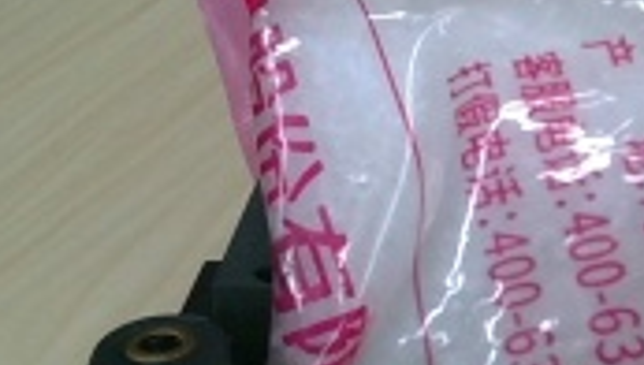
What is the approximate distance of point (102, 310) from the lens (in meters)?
0.265

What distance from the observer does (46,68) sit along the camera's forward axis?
35.7 centimetres

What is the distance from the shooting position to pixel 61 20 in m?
0.375

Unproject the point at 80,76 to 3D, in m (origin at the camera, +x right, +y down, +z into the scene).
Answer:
(-0.097, -0.043, 0.346)

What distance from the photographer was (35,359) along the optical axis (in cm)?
26.3

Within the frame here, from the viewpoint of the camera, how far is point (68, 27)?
0.370 m

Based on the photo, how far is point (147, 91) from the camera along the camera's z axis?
1.060 feet

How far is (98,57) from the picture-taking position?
348 mm

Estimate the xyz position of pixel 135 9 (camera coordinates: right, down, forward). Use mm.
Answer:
(-78, -73, 359)

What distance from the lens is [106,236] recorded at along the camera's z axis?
284 millimetres

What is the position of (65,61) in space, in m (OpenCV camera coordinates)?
(-0.106, -0.050, 0.356)

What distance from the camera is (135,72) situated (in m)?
0.333
